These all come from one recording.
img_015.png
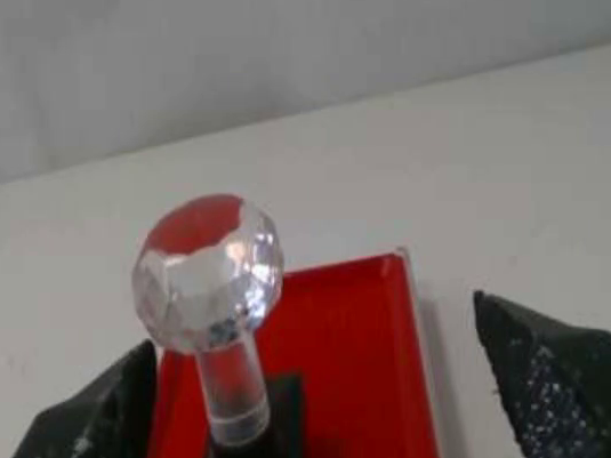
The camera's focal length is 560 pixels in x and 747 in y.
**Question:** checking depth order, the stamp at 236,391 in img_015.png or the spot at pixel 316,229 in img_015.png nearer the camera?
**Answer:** In the comparison between the stamp at 236,391 in img_015.png and the spot at pixel 316,229 in img_015.png, the closer to the camera is the stamp at 236,391 in img_015.png.

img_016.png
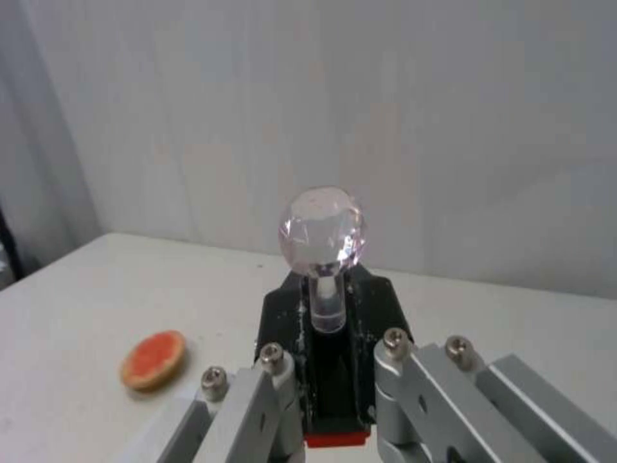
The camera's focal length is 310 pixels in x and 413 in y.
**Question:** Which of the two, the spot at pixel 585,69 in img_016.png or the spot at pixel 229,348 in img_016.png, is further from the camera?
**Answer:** Of the spot at pixel 585,69 in img_016.png and the spot at pixel 229,348 in img_016.png, the more remote from the camera is the spot at pixel 229,348 in img_016.png.

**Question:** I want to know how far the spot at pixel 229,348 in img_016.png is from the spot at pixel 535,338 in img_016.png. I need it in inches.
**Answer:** The distance from the spot at pixel 229,348 in img_016.png to the spot at pixel 535,338 in img_016.png is 13 inches.

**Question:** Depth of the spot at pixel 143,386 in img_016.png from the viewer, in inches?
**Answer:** The distance from the camera to the spot at pixel 143,386 in img_016.png is 12 inches.

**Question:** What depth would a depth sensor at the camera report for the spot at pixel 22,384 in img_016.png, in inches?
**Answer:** The camera sees the spot at pixel 22,384 in img_016.png at a depth of 14 inches.

